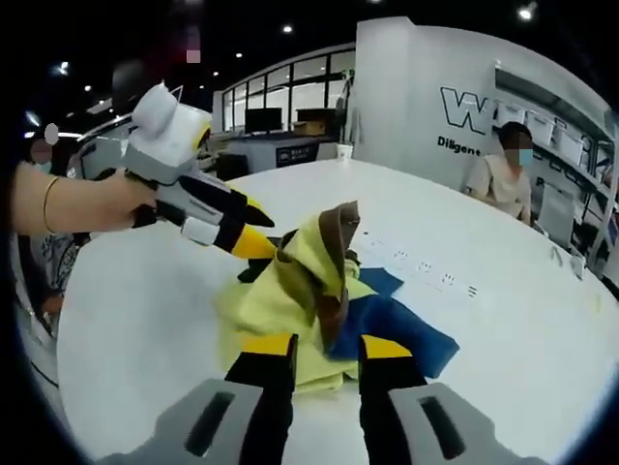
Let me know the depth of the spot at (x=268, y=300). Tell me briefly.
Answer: It's about 17.3 cm away.
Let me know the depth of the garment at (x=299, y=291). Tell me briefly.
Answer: It's about 17.7 cm away.
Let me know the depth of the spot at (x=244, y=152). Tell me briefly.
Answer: It's about 231.1 cm away.
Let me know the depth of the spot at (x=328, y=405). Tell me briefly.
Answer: It's about 12.8 cm away.
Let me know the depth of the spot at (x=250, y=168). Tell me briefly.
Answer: It's about 235.3 cm away.
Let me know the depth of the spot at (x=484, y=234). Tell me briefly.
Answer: It's about 37.5 cm away.
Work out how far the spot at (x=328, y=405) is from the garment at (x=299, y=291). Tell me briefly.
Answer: They're about 10.5 cm apart.
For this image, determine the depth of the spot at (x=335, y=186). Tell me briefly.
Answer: About 57.3 cm from the camera.
